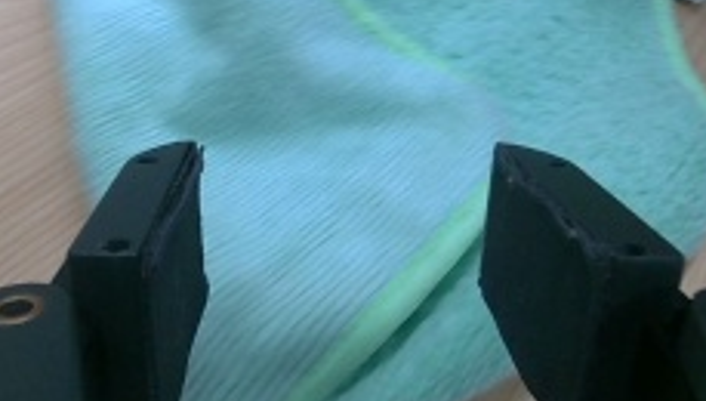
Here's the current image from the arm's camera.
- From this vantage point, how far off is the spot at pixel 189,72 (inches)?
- 6.9 inches
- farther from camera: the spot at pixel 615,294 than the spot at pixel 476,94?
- no
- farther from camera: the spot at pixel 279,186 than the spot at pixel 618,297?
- yes
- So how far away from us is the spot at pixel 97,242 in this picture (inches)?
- 3.0 inches
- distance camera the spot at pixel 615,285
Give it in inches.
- 3.0 inches
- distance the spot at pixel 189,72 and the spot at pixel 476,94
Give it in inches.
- 3.2 inches
